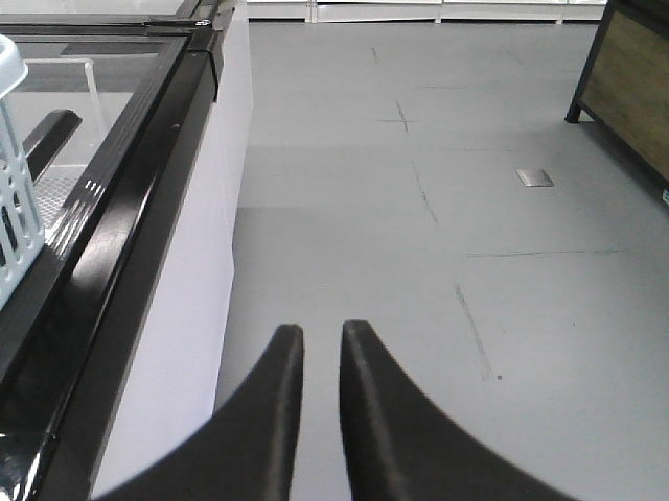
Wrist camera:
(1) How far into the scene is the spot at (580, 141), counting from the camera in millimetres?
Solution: 2301 millimeters
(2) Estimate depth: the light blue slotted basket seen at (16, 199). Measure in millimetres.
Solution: 352 millimeters
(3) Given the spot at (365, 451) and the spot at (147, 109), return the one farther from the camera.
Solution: the spot at (147, 109)
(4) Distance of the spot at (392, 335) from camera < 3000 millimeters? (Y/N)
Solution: Y
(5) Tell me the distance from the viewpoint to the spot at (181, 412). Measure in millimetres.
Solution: 629 millimeters
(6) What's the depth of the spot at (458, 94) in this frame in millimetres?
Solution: 2703 millimeters
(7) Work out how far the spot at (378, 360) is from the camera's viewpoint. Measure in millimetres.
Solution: 96 millimeters
